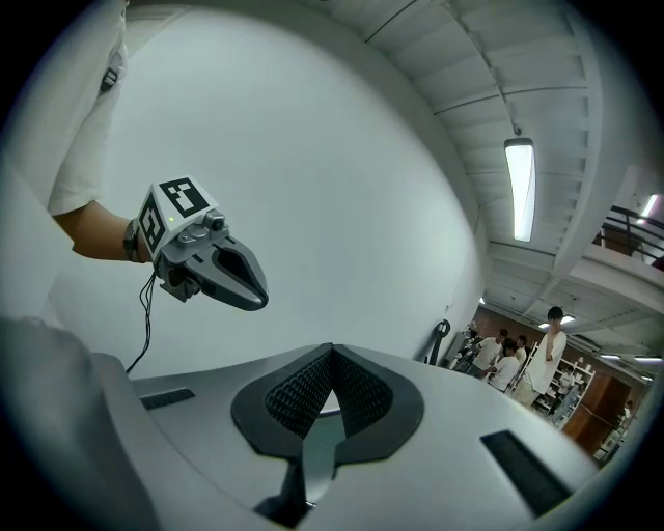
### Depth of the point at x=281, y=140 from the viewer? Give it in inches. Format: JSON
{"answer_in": 19.1}

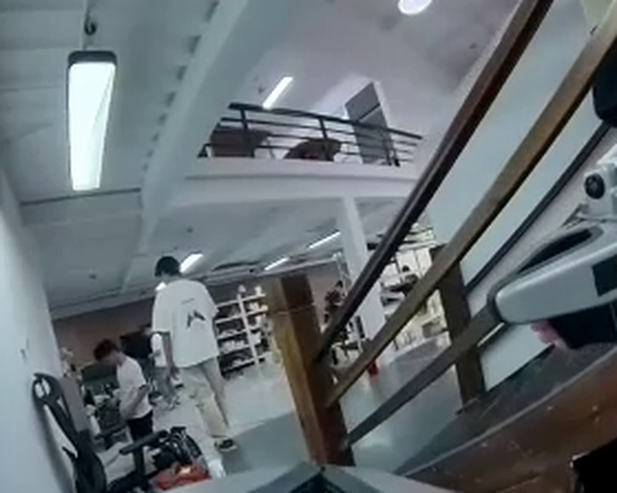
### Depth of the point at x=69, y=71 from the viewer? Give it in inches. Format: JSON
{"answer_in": 44.3}

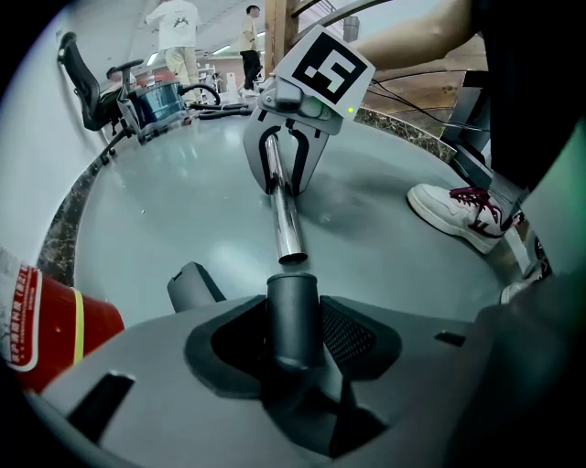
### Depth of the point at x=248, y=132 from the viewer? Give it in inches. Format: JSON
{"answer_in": 5.6}

